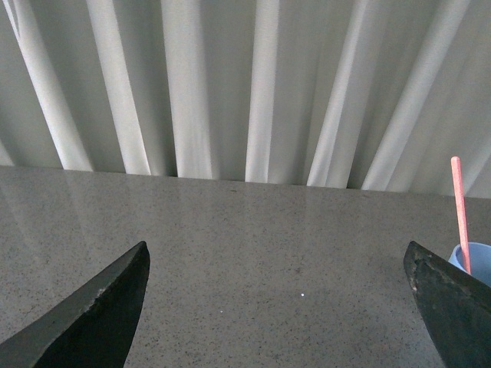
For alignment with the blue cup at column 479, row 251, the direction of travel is right.
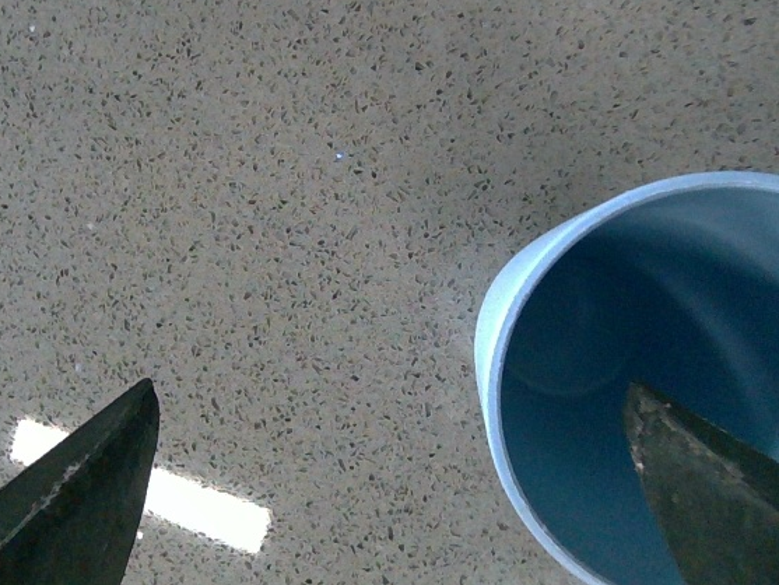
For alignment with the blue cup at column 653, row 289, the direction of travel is right.
